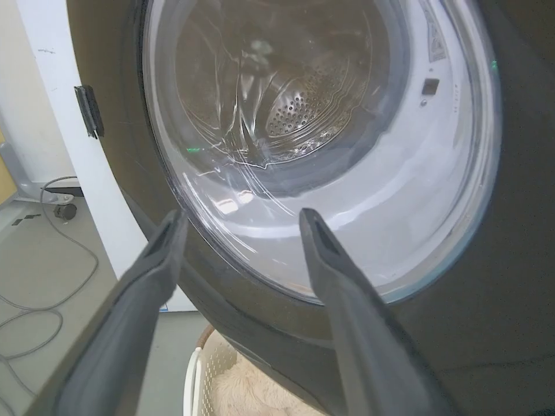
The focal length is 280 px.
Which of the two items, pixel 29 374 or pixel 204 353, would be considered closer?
pixel 204 353

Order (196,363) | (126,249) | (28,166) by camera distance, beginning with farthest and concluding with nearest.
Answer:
1. (28,166)
2. (126,249)
3. (196,363)

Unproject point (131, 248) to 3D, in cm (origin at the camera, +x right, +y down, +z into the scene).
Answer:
(-25.9, 7.2, 47.6)

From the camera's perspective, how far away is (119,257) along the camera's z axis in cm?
48.6

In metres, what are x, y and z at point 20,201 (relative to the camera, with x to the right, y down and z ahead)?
(-0.898, -0.022, 0.875)

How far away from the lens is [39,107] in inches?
30.57

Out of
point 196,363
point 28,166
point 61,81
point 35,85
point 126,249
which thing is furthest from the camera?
point 28,166

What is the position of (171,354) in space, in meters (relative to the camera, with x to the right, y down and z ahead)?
(-0.211, 0.292, 0.542)

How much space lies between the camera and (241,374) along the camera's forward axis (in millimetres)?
410

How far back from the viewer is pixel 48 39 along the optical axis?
0.284 meters

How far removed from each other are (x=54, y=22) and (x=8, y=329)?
0.658m

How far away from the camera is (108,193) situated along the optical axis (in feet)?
1.332

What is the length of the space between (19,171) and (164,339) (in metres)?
0.792

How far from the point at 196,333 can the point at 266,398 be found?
0.788 feet

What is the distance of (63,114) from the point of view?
0.335 metres

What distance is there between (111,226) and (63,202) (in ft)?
2.022

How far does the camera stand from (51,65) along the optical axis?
0.299 m

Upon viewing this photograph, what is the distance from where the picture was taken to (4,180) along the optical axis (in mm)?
794

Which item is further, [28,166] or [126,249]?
[28,166]

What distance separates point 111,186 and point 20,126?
735 mm

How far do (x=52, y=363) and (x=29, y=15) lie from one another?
609 millimetres

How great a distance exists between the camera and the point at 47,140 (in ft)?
2.750

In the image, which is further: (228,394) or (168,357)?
(168,357)
